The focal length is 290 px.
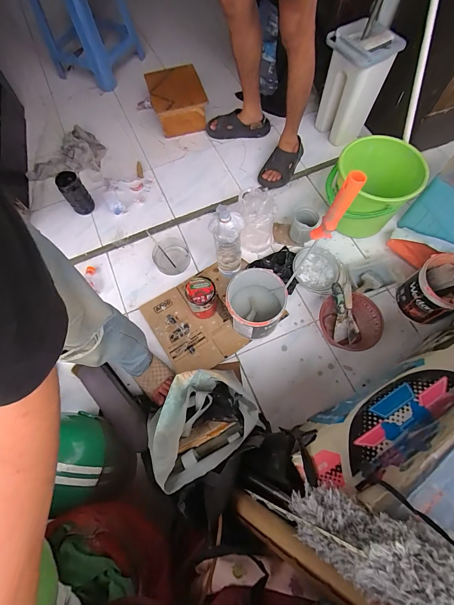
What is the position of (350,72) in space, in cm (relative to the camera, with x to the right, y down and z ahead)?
(47.0, -87.3, 111.7)

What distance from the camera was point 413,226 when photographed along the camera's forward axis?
113.9cm

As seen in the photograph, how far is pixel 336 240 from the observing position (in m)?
1.18

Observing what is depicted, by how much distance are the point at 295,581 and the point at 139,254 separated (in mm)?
1030

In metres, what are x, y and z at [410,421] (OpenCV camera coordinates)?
(0.372, 0.241, 0.594)

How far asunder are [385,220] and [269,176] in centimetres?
48.3

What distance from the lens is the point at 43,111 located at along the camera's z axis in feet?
5.20

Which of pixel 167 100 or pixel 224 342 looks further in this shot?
pixel 167 100

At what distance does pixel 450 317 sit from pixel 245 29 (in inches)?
47.99

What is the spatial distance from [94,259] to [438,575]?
121.7cm

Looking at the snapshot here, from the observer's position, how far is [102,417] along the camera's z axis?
835mm

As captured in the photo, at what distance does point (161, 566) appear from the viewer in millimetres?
595

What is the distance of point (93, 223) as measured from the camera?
47.21 inches

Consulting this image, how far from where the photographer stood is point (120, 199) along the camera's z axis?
1214 mm

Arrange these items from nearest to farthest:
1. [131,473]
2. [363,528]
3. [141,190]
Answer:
[363,528], [131,473], [141,190]

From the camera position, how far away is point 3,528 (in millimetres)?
225

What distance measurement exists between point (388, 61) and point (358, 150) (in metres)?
0.37

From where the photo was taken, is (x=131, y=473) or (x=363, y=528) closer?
(x=363, y=528)

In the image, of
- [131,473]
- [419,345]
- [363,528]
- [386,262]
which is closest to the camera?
[363,528]

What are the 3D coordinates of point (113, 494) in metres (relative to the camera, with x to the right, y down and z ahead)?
(-0.278, 0.471, 0.720)

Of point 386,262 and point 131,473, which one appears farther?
point 386,262

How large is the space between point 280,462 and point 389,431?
22.7 cm

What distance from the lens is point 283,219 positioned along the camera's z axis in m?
1.20
